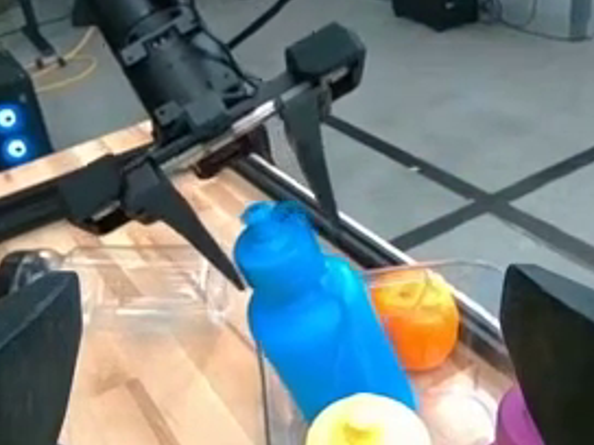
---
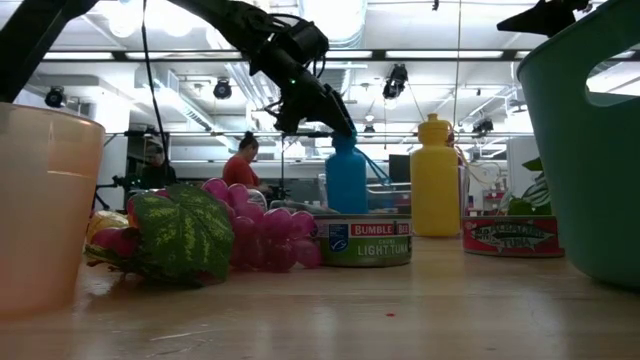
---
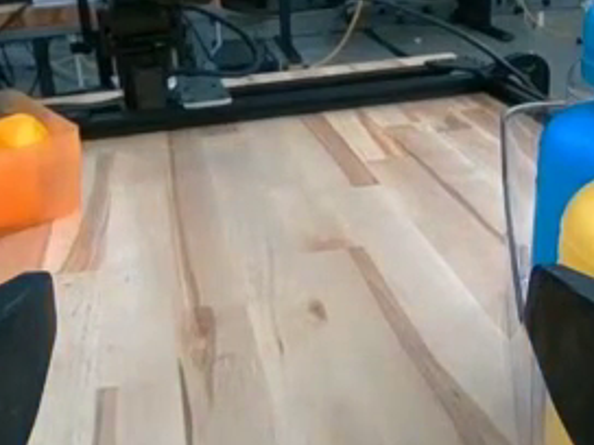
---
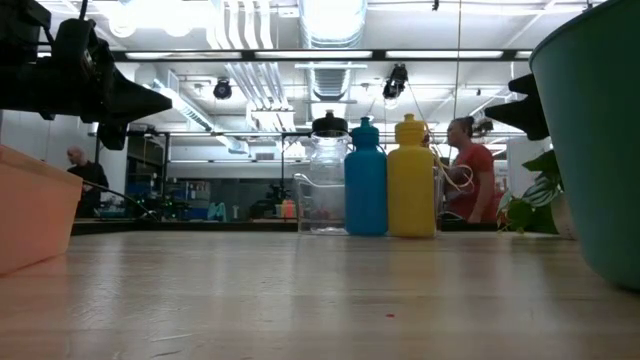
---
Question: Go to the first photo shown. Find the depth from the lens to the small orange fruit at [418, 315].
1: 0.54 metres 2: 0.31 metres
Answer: 1

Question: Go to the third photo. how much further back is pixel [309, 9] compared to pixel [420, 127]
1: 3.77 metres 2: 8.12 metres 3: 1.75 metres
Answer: 1

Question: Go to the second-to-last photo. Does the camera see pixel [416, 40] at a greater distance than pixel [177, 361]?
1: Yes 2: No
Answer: 1

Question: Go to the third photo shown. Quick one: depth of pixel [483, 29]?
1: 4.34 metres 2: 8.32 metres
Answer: 1

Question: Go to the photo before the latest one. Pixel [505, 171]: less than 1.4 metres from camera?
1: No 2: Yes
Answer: 2

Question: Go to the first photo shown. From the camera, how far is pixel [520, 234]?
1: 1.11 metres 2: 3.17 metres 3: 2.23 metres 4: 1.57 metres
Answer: 3

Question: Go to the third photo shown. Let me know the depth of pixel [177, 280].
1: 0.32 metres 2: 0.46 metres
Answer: 2

